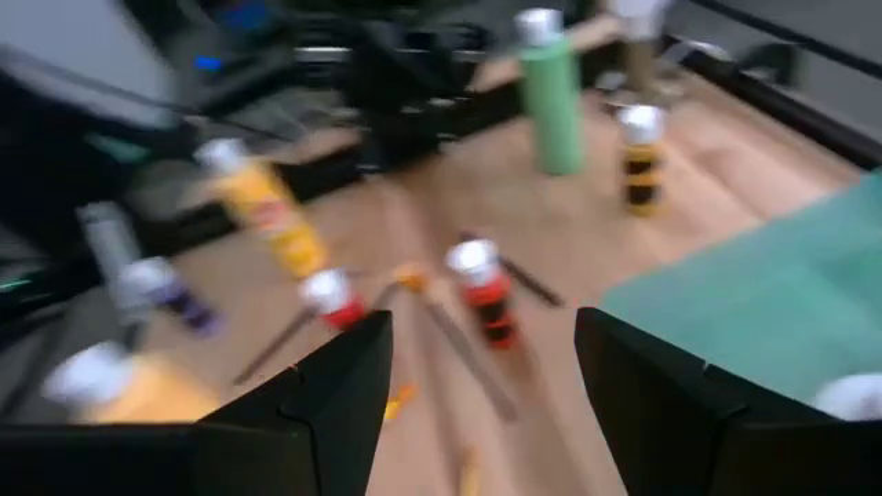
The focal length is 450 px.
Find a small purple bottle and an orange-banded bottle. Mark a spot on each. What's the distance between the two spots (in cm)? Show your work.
Small purple bottle: pixel (148, 276), depth ≈ 43.1 cm
Orange-banded bottle: pixel (473, 256), depth ≈ 31.0 cm
Difference across the image ≈ 31.1 cm
Depth difference = 43.1 − 31.0 = 12.1 cm
Straight-line distance = √(difference across the image² + depth difference²) = √(31.1² + 12.1²) = 33.4 cm
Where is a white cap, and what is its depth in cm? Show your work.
Location: (87, 380)
Edges: (75, 354), (99, 402)
Span in the image = √((99 − 75)² + (402 − 354)²) = 54 px
True span ≈ 3.2 cm
Depth = focal length × true span ÷ span in the image = 450 × 3.2 ÷ 54 = 26.7 cm
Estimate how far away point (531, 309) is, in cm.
38.8
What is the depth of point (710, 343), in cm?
32.0
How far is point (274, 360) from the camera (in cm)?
43.8
